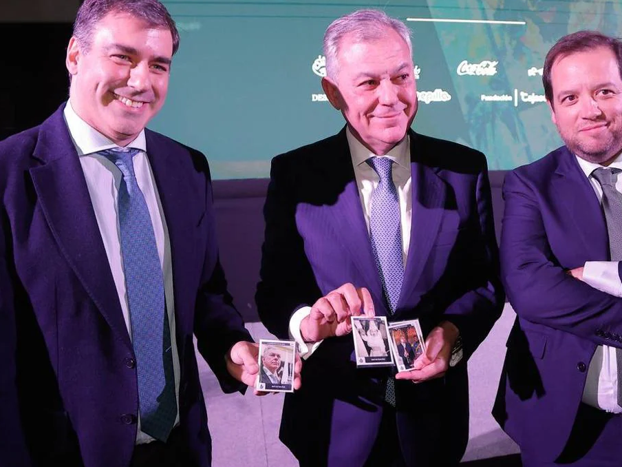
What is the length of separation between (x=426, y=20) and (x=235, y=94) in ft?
5.86

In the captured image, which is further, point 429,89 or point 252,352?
point 429,89

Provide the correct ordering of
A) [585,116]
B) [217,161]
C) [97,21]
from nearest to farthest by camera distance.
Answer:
[97,21], [585,116], [217,161]

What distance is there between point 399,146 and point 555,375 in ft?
2.49

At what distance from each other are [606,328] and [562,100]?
0.63 metres

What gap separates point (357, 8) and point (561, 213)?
4.07m

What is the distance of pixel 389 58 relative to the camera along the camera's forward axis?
1.61m

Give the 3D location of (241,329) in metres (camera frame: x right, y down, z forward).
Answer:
(-0.18, 0.26, 1.72)

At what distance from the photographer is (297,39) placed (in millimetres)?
5239

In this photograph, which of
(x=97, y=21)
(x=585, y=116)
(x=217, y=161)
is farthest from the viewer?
(x=217, y=161)

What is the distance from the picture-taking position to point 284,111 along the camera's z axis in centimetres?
529

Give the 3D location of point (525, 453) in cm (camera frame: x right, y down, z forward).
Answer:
(62, 63, 181)

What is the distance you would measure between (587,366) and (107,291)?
4.04 ft

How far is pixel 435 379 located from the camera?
170 cm

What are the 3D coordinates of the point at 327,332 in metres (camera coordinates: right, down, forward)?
(0.04, 0.24, 1.58)

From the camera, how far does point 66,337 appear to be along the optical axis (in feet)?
4.46

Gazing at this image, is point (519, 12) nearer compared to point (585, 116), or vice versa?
point (585, 116)

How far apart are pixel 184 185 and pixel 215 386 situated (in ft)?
9.49

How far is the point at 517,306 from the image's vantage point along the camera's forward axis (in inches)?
69.3

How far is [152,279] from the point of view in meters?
1.48

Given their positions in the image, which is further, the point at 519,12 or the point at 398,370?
the point at 519,12

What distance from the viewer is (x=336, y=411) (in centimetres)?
171

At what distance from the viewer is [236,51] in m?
5.14
